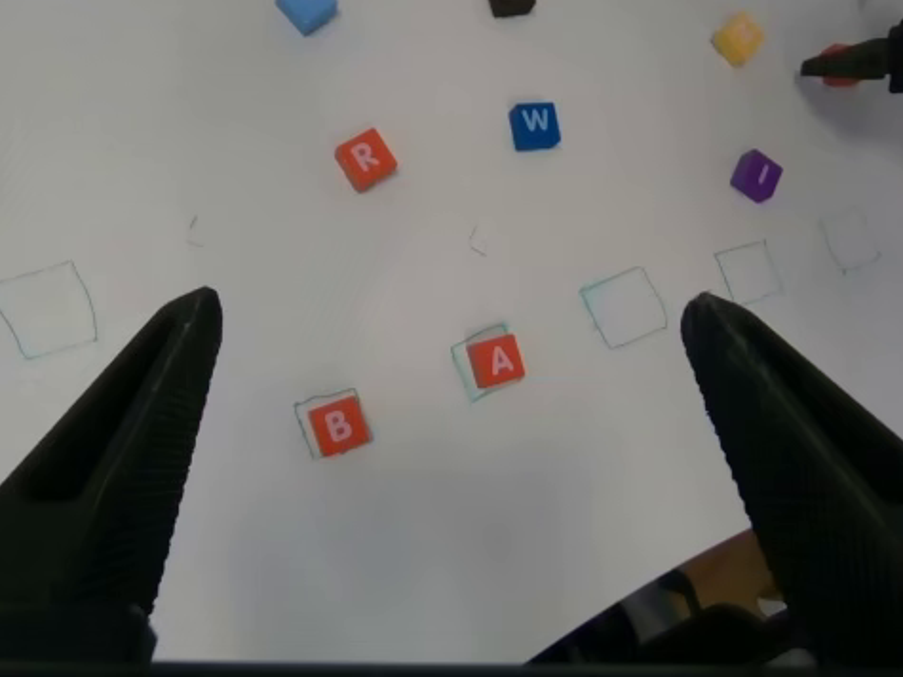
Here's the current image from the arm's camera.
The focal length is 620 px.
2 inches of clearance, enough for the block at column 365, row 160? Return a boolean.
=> True
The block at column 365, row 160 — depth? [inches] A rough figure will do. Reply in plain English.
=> The camera is 16 inches from the block at column 365, row 160.
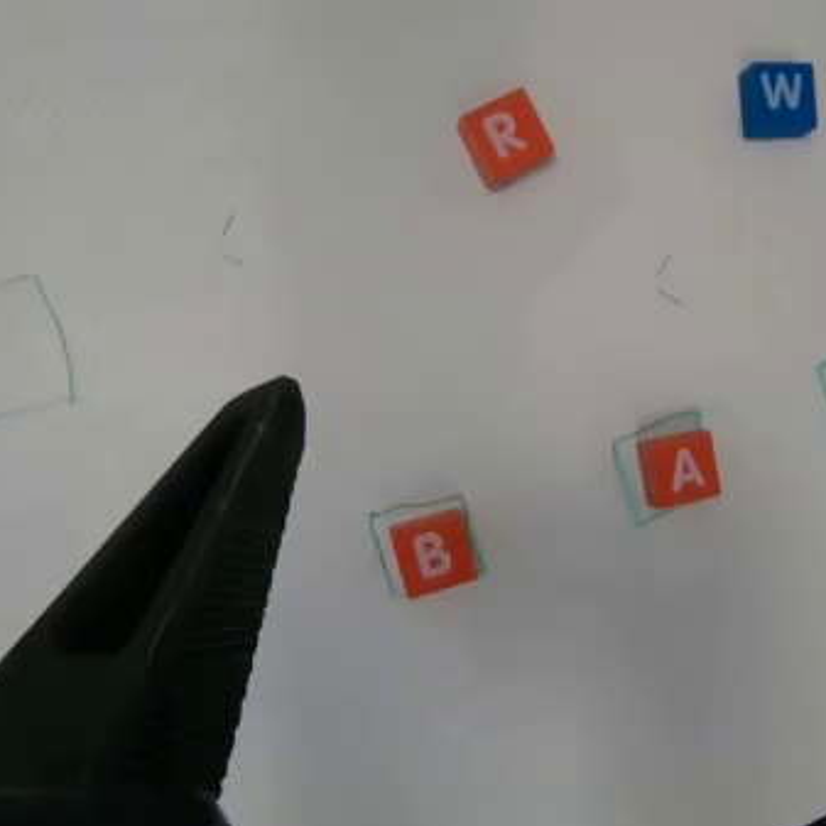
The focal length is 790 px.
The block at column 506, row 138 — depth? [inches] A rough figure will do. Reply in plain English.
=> The camera is 13 inches from the block at column 506, row 138.
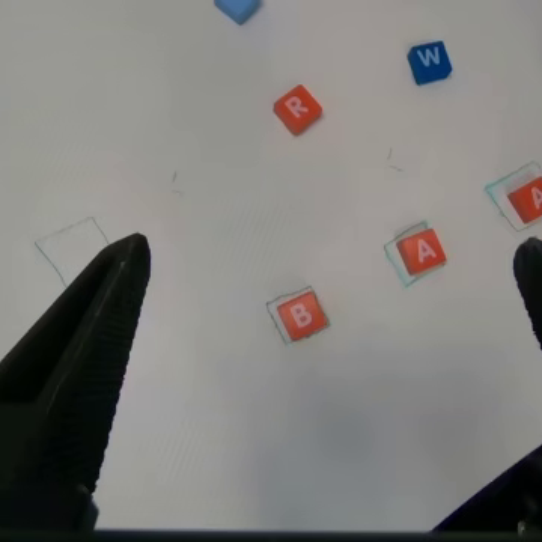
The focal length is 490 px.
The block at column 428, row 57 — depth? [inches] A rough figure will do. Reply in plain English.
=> The camera is 17 inches from the block at column 428, row 57.
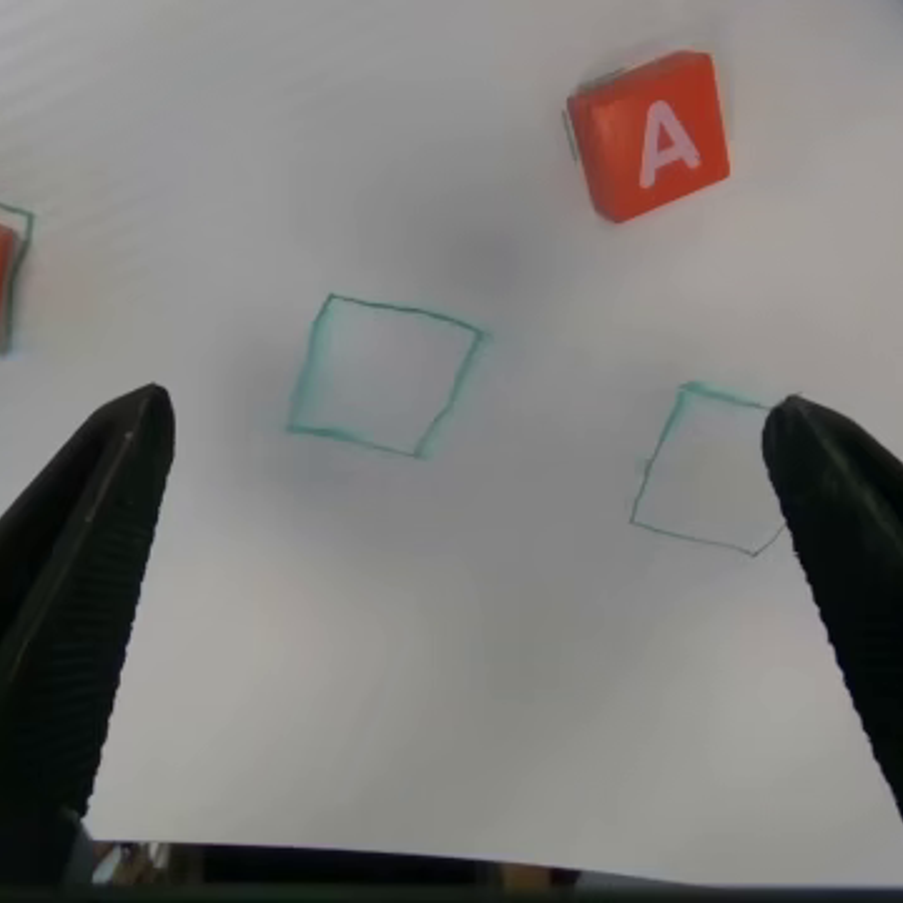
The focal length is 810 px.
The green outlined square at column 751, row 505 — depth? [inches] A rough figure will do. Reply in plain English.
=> The camera is 10 inches from the green outlined square at column 751, row 505.
